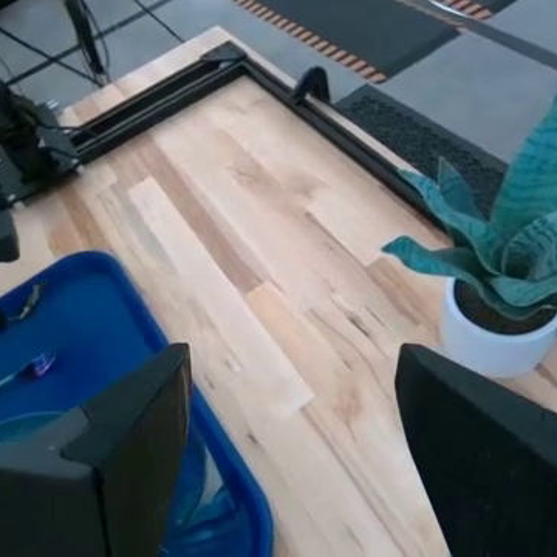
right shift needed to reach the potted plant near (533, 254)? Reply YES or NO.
YES

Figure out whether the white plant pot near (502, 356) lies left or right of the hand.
For the white plant pot near (502, 356), it's right.

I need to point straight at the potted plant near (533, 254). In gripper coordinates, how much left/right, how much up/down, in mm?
The sideways and vertical offset from the gripper's axis to the potted plant near (533, 254) is 202 millimeters to the right and 55 millimeters down.

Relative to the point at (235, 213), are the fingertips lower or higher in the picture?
The fingertips are lower in the picture.

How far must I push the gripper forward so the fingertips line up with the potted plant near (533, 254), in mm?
Close to 264 millimeters.

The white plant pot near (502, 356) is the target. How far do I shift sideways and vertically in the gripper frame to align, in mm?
Go 209 millimeters to the right and 155 millimeters down.

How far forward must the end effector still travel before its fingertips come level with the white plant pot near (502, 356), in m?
Something like 0.290 meters.

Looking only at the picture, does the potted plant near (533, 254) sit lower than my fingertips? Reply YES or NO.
NO.

